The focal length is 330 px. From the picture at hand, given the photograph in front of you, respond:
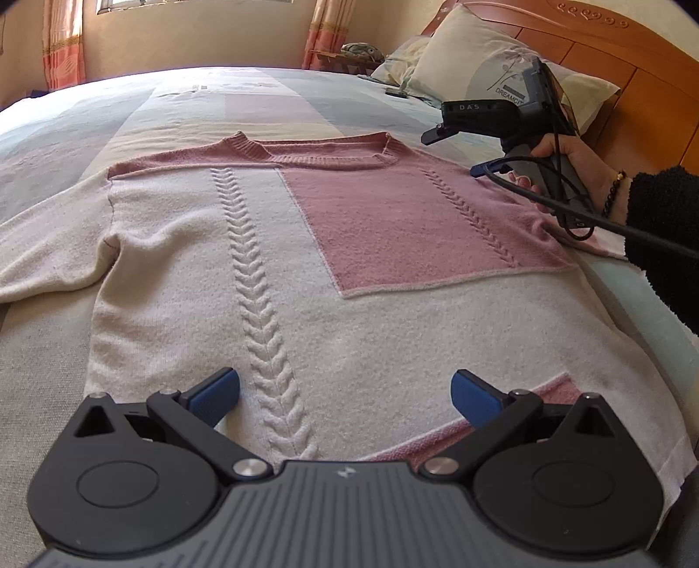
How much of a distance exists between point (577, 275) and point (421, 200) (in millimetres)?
196

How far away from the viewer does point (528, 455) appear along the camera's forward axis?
5.7 centimetres

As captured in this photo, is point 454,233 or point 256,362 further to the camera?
point 454,233

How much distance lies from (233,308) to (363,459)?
10.9cm

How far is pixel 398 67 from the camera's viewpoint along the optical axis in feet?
4.02

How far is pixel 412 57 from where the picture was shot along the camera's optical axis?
3.817ft

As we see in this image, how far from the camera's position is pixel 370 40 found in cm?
192.9

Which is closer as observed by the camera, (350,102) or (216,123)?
(216,123)

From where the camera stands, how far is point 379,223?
0.28 metres

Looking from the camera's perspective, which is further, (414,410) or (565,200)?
(565,200)

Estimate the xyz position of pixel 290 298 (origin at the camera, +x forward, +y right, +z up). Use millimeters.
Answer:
(197, -34, -2)

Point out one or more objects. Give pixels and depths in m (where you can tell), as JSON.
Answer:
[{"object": "headboard", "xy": [612, 52]}, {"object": "sweater", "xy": [349, 261], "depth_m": 0.232}]

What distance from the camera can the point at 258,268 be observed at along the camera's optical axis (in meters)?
0.21

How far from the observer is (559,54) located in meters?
0.70

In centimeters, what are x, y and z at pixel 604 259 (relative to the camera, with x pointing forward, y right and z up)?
(37.9, 39.3, 5.4)

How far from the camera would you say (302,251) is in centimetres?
23.2

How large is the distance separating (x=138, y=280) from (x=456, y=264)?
9.26 inches

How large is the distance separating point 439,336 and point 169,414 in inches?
6.42
